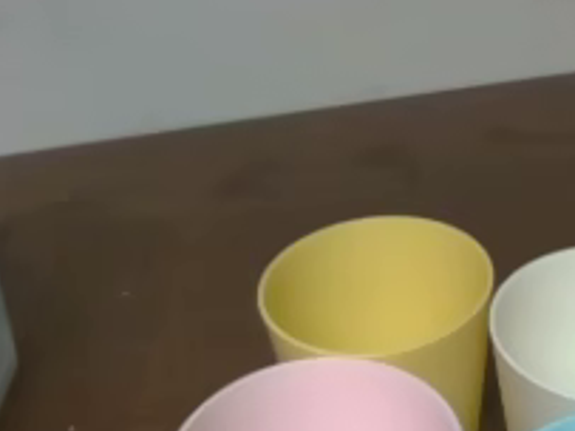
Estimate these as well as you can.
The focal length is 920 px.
Given the surface at (310,83) and the surface at (262,233), return the one closer to the camera. Answer in a sentence.
The surface at (310,83) and the surface at (262,233) differ in depth, and the closer of them is the surface at (262,233).
How far does the surface at (168,404) lie from the point of view of this shot, in m? Answer in a sentence.
Relative to the camera, the surface at (168,404) sits at a depth of 0.389 m.
Range to the surface at (559,222), in m? Answer in a sentence.
The z-distance from the camera to the surface at (559,222) is 0.465 m.
